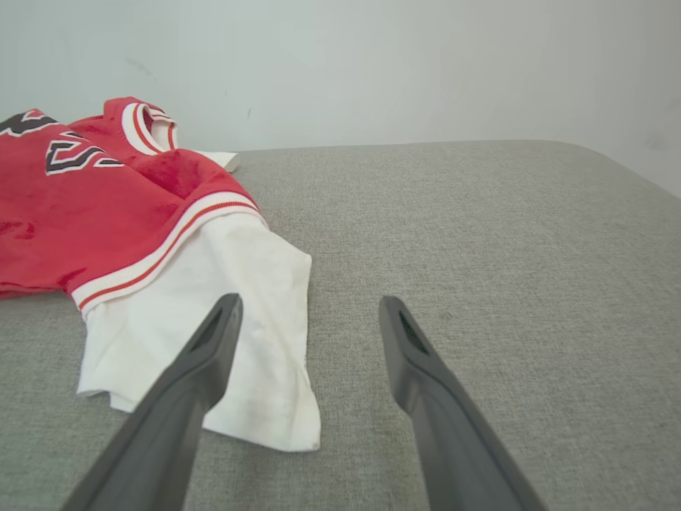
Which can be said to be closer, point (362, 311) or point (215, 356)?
point (215, 356)

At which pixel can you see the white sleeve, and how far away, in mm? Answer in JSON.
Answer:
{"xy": [159, 305], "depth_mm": 171}

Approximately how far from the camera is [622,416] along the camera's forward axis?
0.512 ft

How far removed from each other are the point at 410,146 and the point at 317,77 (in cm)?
24.5

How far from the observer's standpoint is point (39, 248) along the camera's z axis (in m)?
0.181

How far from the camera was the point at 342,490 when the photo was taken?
13.0 centimetres

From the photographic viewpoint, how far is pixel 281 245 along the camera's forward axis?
174 millimetres

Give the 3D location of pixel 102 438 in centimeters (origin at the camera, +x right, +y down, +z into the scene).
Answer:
(-10.0, 7.7, 13.8)

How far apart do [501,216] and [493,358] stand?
0.133m

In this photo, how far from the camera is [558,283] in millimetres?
215

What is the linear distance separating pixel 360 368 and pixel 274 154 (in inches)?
11.33

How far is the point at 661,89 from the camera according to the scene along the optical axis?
1.965ft

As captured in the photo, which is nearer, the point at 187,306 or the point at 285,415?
the point at 285,415

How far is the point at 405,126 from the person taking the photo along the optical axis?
0.612 m

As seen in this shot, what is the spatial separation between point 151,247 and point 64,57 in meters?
0.558

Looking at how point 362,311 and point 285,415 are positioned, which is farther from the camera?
point 362,311

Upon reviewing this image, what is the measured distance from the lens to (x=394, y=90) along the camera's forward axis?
1.885ft

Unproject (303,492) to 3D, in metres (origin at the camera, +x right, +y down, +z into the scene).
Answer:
(-0.014, 0.088, 0.129)
